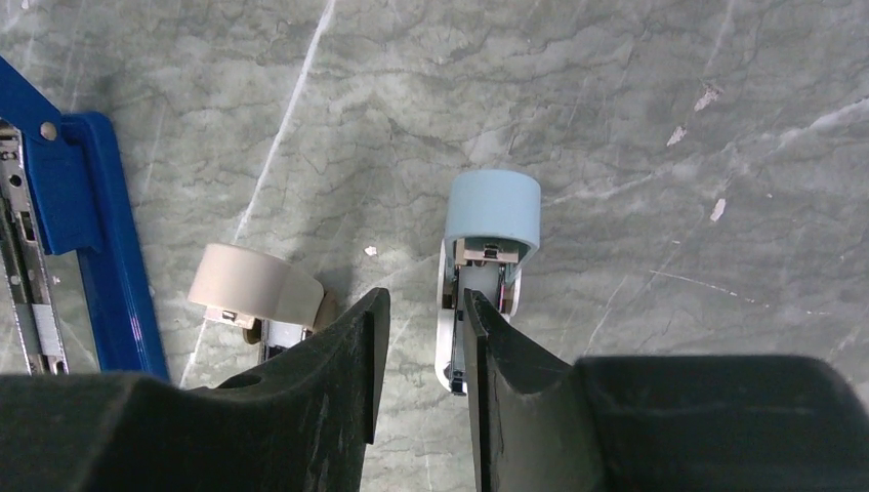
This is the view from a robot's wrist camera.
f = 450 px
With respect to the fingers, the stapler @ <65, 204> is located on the left.
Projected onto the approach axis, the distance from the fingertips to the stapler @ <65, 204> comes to 1.0 in.
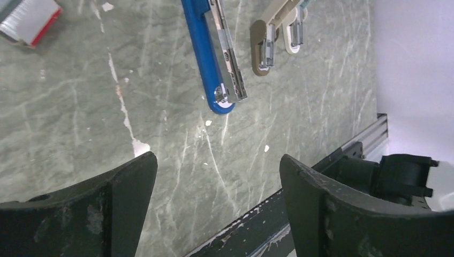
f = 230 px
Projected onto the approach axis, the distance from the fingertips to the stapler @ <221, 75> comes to 4.8 in.
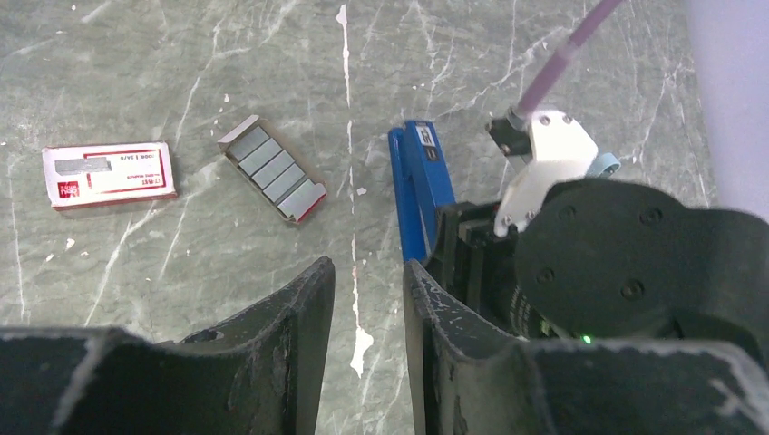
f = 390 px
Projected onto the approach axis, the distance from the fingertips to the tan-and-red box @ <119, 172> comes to 3.9 in.
